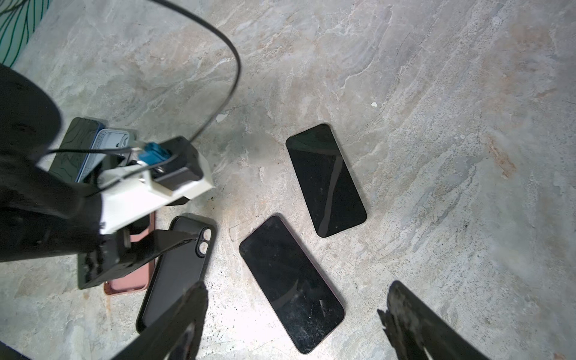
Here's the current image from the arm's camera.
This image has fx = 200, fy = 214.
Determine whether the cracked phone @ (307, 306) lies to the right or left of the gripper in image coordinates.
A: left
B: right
B

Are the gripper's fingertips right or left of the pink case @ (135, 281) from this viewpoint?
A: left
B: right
B

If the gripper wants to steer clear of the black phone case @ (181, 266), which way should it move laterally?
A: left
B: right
B

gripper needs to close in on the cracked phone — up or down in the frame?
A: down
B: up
A

